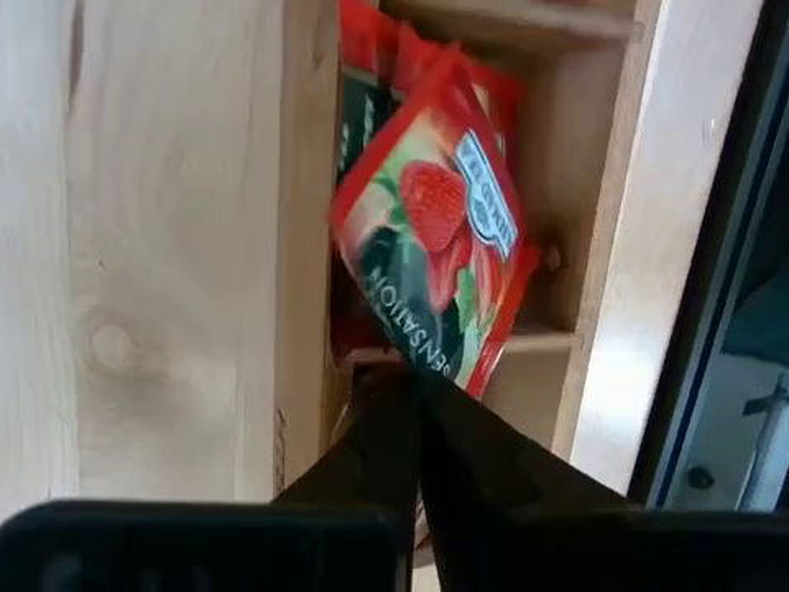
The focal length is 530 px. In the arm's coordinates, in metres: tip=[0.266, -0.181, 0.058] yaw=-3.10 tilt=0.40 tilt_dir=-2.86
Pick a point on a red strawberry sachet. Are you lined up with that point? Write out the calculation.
Red strawberry sachet: pixel (429, 247)
Going straight down, the gripper lands at: (302, 312)
Gap right in the image ~ 0.005 m
Gap up in the image ~ 0.031 m
Image right, in the arm's axes = (cos(yaw), sin(yaw)) = (cos(-3.10), sin(-3.10)) = (-0.999, -0.042)
Image up, in the arm's axes = (-sin(yaw), cos(yaw)) = (0.042, -0.999)
Move = gap right * image right + gap up * image up = 0.005 * (-0.999, -0.042) + 0.031 * (0.042, -0.999) = (-0.004, -0.031) m
Target = tip + move = (0.266, -0.181) + (-0.004, -0.031) = (0.262, -0.212) m
Distance to move = sqrt((-0.004)**2 + (-0.031)**2) = 0.031 m
Lined up (within 0.02 m)? 0.031 >= 0.02, so no
